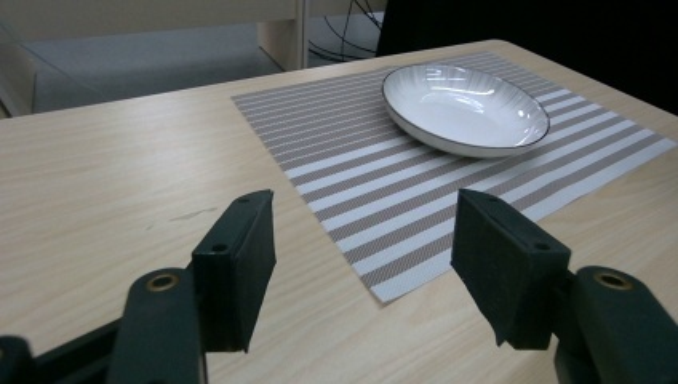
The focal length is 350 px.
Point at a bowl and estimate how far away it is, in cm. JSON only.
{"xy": [464, 109], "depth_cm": 42.7}
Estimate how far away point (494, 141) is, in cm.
38.4
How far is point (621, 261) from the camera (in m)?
0.275
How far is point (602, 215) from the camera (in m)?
0.314
